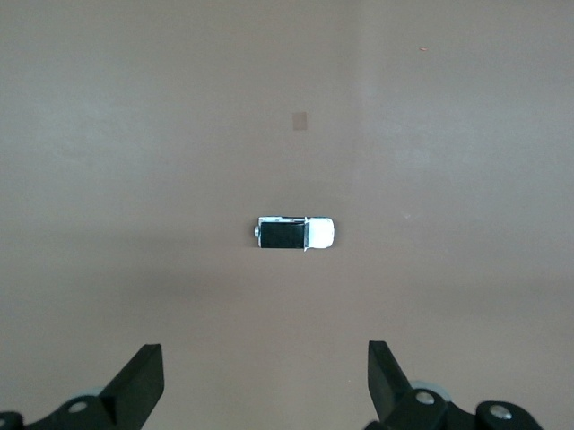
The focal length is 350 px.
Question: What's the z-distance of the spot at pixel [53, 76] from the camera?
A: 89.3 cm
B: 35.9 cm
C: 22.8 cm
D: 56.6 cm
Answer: D

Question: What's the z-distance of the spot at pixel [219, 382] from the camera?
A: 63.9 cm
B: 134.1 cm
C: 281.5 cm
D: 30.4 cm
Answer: A

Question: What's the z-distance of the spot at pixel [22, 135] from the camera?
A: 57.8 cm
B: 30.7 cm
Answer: A

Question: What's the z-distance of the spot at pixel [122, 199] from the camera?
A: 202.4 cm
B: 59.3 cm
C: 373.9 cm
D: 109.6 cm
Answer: B

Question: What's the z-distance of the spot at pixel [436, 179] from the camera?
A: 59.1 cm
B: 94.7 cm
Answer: A

